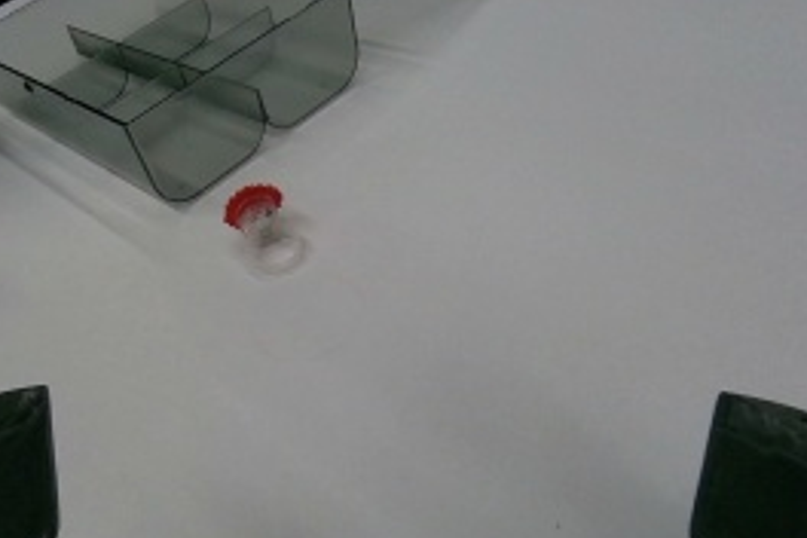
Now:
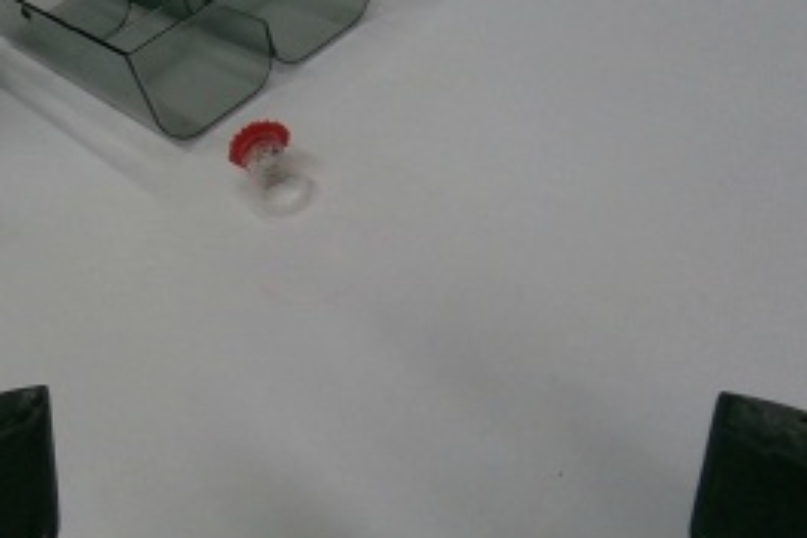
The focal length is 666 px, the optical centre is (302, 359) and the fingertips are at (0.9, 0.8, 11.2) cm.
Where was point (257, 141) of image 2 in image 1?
[251, 203]
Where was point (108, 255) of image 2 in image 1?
[106, 316]
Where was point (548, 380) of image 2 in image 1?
[544, 428]
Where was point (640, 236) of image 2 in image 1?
[629, 285]
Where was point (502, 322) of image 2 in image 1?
[496, 372]
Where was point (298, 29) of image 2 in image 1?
[289, 95]
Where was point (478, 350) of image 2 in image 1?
[472, 400]
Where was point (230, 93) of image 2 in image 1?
[225, 157]
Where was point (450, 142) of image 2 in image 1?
[439, 199]
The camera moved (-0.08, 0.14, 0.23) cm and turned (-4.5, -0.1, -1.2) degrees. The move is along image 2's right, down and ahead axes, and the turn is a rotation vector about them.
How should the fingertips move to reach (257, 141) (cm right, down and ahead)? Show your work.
Same point in image 1: (251, 203)
Lens distortion: small
With the camera's turn undone = (251, 203) rotated by (4.5, 0.1, 1.2) degrees = (255, 146)
Shift in y = 146 − 141 = 5 px, too small to triangulate
Estimated depth ≈ 23.7 cm
Right of the camera = (x − centre x) × depth / focal length = (257 − 302) × 23.7 / 666 = -1.6 cm
Down from the camera = (y − centre y) × depth / focal length = (141 − 359) × 23.7 / 666 = -7.8 cm
From the fingertips = (right, down, depth) − fingertips = (-1.6, -7.8, 23.7) − (0.9, 0.8, 11.2) = (-2.5, -8.6, 12.5) cm
Would closing now pinch that exact spot? no
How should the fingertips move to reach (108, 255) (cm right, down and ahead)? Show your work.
Same point in image 1: (106, 316)
Lens distortion: small
With the camera's turn undone = (106, 316) rotated by (4.5, 0.1, 1.2) degrees = (107, 259)
Shift in y = 259 − 255 = 4 px, too small to triangulate
Estimated depth ≈ 24.5 cm
Right of the camera = (x − centre x) × depth / focal length = (108 − 302) × 24.5 / 666 = -7.1 cm
Down from the camera = (y − centre y) × depth / focal length = (255 − 359) × 24.5 / 666 = -3.8 cm
From the fingertips = (right, down, depth) − fingertips = (-7.1, -3.8, 24.5) − (0.9, 0.8, 11.2) = (-8.0, -4.6, 13.3) cm
Would closing now pinch that exact spot? no
